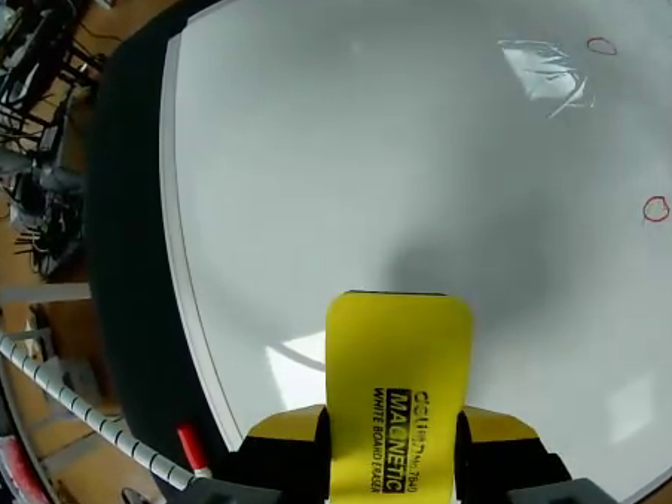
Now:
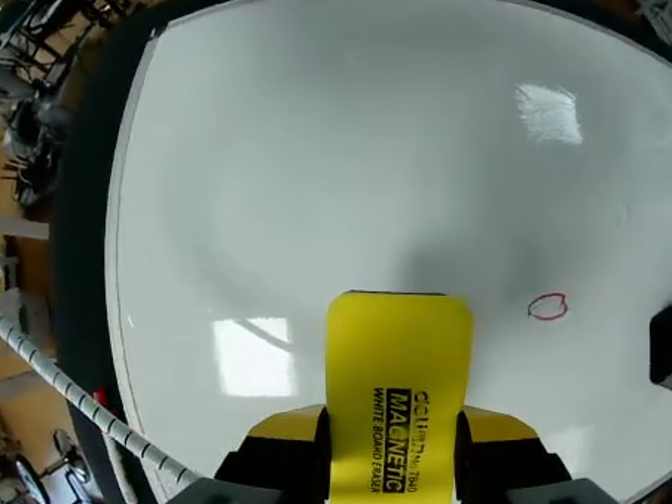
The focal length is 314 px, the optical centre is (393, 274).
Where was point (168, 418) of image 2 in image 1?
hidden
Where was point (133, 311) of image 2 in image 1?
[219, 313]
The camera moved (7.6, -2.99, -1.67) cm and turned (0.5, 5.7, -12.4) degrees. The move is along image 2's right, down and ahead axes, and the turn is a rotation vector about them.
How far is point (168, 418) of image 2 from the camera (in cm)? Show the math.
In image 1: hidden, so can't triangulate
Estimated depth ≈ 19.0 cm
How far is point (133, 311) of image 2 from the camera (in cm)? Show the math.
In image 1: (219, 313)
Lens distortion: too large to triangulate
Estimated depth ≈ 18.8 cm
